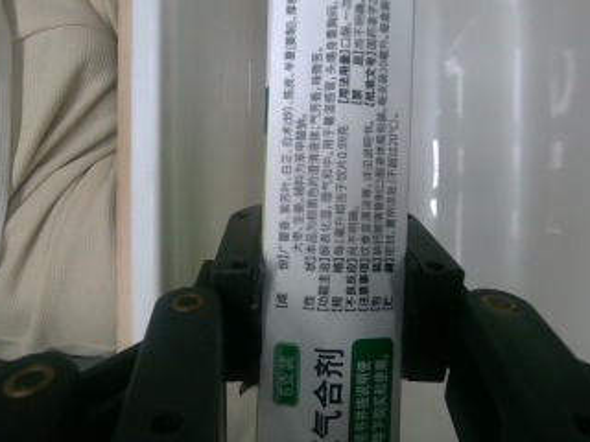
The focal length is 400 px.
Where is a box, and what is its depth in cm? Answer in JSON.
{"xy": [340, 139], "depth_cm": 7.7}
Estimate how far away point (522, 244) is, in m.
0.23
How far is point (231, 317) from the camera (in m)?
0.08
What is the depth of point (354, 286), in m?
0.08
